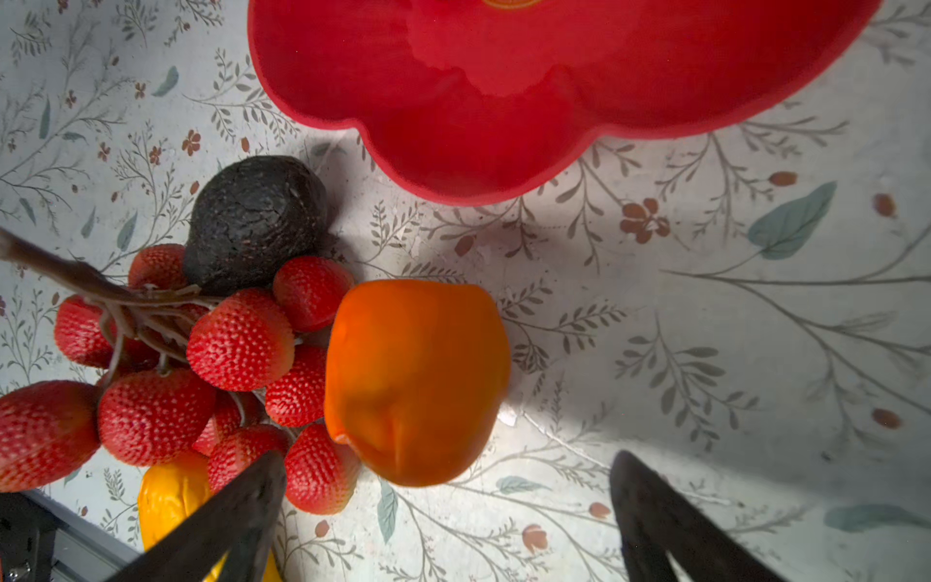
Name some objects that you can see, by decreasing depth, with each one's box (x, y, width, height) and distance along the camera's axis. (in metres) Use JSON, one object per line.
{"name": "yellow bell pepper", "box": [138, 451, 144, 131], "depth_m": 0.163}
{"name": "red flower-shaped bowl", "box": [248, 0, 631, 205], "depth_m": 0.156}
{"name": "black avocado", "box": [183, 156, 144, 139], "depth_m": 0.144}
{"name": "red lychee bunch", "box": [0, 230, 361, 284], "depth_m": 0.127}
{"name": "orange bell pepper", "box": [324, 280, 187, 206], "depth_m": 0.101}

